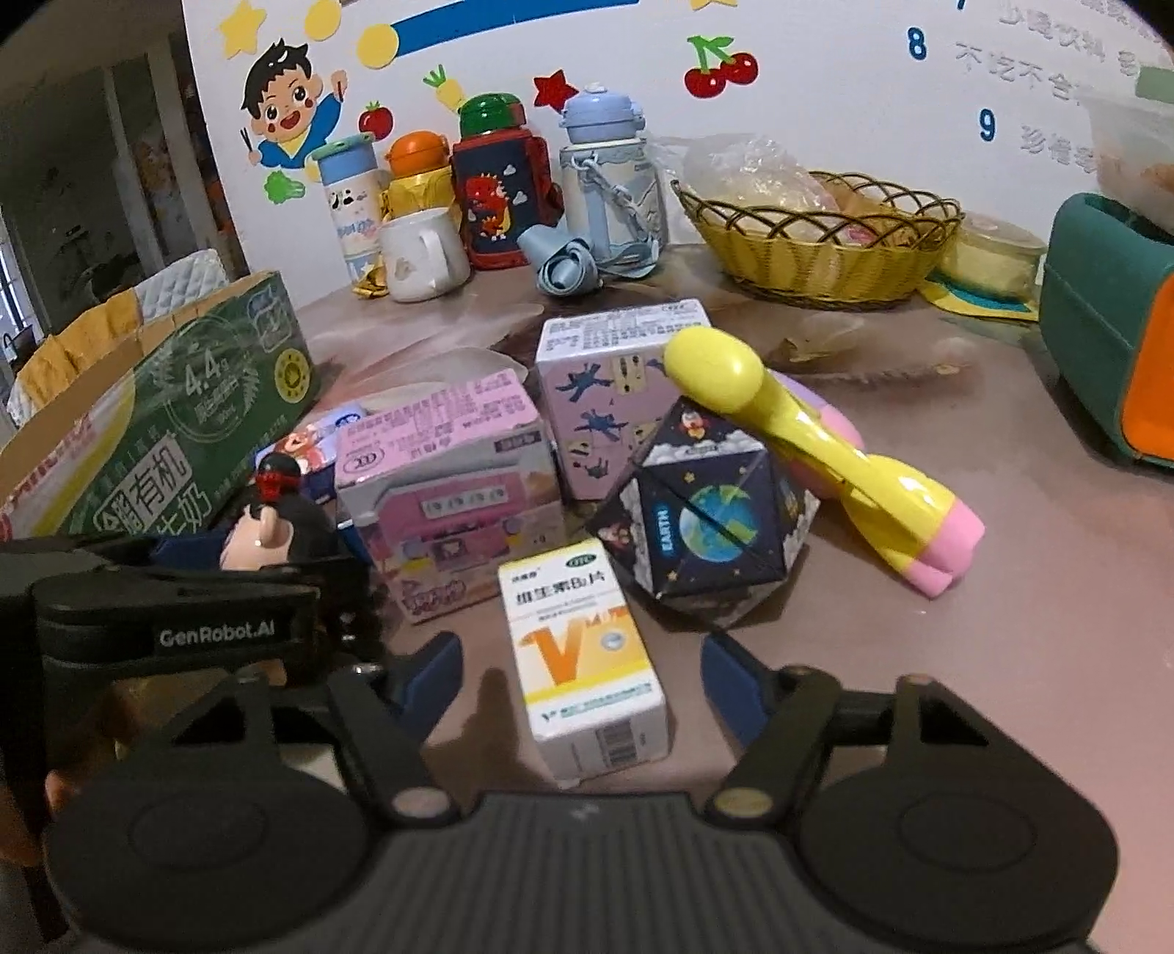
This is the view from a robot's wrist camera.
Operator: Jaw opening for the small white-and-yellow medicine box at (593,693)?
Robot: About 35 millimeters.
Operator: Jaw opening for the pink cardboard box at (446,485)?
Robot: About 69 millimeters.
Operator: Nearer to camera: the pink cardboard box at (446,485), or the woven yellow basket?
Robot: The pink cardboard box.
